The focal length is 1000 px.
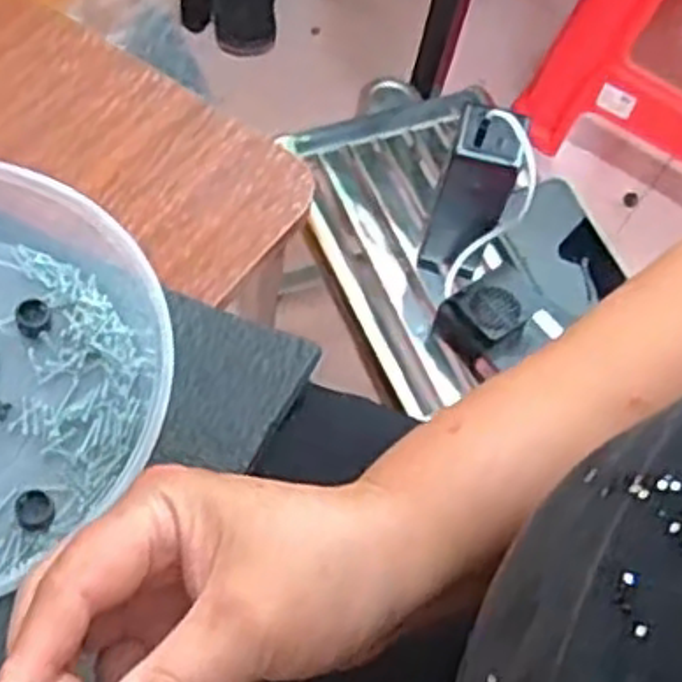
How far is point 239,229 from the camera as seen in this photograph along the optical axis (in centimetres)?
54.7

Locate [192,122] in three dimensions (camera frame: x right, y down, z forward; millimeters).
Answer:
(-85, -124, 576)

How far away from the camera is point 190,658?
0.26 meters

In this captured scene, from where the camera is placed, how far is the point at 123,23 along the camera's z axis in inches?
53.66

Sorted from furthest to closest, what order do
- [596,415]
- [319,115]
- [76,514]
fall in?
[319,115] → [76,514] → [596,415]

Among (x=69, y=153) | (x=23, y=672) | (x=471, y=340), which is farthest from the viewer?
(x=471, y=340)

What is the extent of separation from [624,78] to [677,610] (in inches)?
46.92

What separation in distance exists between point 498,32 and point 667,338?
4.788ft

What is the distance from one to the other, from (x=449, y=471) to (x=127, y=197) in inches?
12.22

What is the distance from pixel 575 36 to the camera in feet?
4.50

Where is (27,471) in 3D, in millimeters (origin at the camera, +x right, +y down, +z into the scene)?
(-143, 60, 442)

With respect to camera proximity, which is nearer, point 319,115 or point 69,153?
point 69,153

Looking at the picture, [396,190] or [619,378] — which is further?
[396,190]

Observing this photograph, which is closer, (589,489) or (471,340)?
(589,489)

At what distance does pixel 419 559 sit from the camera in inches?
11.69

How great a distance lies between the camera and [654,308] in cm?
35.6

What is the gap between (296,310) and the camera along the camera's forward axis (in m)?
1.11

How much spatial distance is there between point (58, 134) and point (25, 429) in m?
0.19

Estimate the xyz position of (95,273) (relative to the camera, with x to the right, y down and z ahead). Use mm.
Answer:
(-126, -35, 506)

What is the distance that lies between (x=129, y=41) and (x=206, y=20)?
0.505 ft

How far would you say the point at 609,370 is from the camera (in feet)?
1.13

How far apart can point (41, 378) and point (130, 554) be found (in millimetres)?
221

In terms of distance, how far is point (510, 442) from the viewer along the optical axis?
1.075ft
